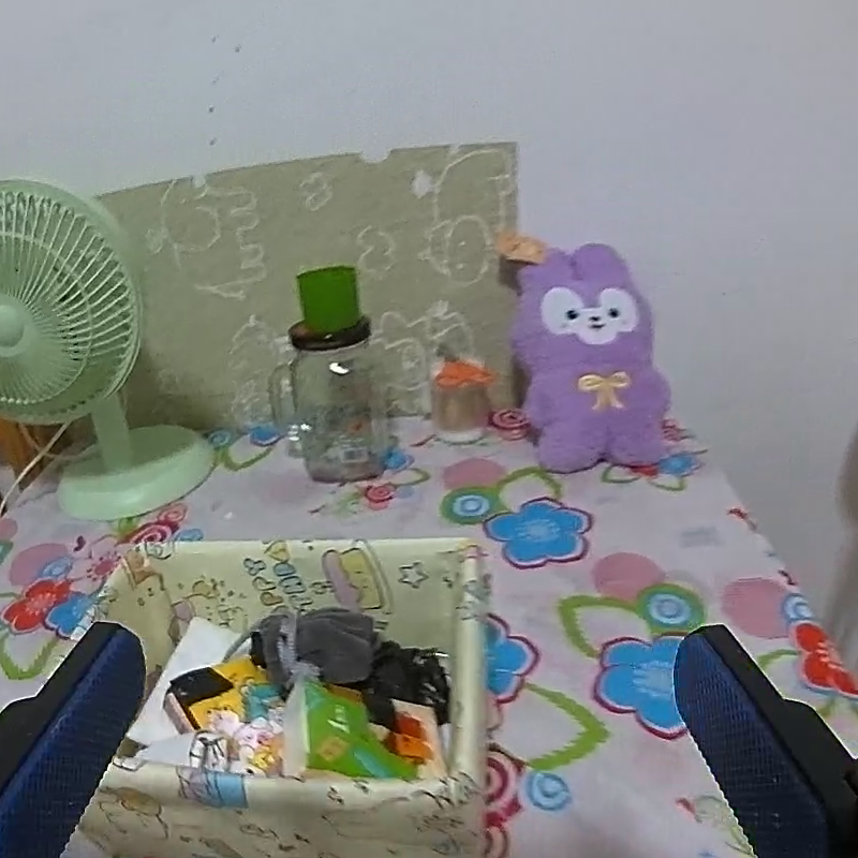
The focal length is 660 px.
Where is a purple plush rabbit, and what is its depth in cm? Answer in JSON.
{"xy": [591, 365], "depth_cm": 56.1}
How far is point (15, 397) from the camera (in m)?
0.483
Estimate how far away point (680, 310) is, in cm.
66.1
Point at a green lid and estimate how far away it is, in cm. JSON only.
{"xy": [329, 299], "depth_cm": 53.8}
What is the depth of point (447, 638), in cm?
34.8
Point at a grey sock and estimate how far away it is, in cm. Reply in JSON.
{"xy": [334, 644], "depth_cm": 30.6}
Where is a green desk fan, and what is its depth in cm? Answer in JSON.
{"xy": [39, 343], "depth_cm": 45.6}
